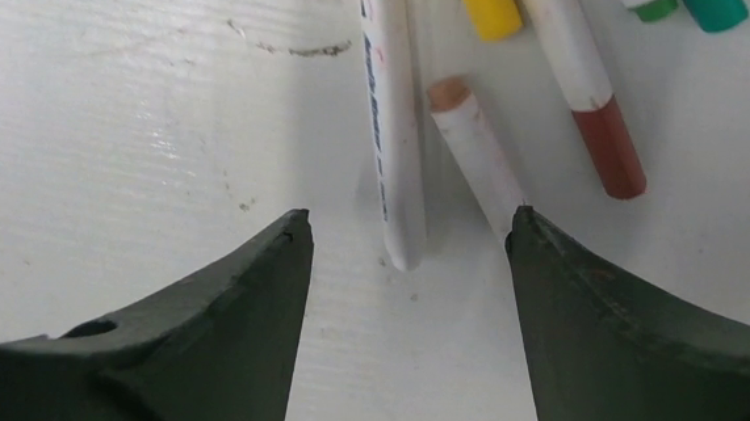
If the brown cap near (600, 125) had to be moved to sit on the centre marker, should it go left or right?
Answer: Left
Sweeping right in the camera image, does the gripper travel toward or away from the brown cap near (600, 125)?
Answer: Toward
